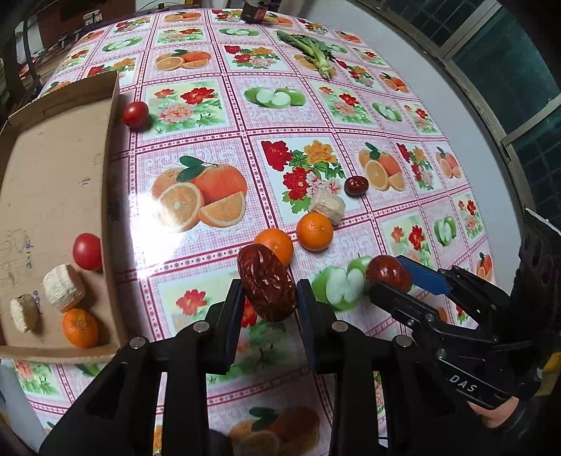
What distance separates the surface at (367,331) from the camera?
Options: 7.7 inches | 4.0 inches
7.7 inches
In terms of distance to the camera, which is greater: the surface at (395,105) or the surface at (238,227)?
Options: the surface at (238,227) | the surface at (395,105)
the surface at (395,105)
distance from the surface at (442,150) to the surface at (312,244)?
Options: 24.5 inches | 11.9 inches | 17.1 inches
17.1 inches
